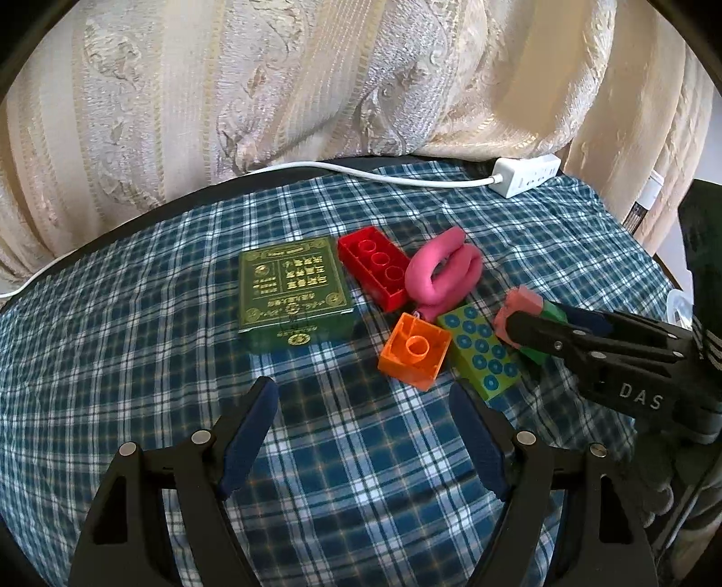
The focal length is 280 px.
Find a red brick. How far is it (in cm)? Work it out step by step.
Position in the image: (376, 266)
Edges: (358, 283), (399, 248)
Size in the image = sqrt((399 - 358)^2 + (283 - 248)^2) = 54 px
Physical size ≈ 3.8 cm
Depth = focal length * physical size / size in the image = 280 * 3.8 / 54 = 19.7 cm
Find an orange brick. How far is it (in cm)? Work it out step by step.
Position in the image: (414, 349)
Edges: (400, 381), (428, 322)
Size in the image = sqrt((428 - 400)^2 + (381 - 322)^2) = 65 px
Physical size ≈ 3.6 cm
Depth = focal length * physical size / size in the image = 280 * 3.6 / 65 = 15.5 cm
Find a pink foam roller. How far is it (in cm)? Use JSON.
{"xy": [442, 276], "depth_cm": 16.9}
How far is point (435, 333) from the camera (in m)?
0.154
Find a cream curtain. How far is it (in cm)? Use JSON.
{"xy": [316, 80], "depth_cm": 20.3}
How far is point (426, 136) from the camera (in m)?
0.274
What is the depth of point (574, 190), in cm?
33.9
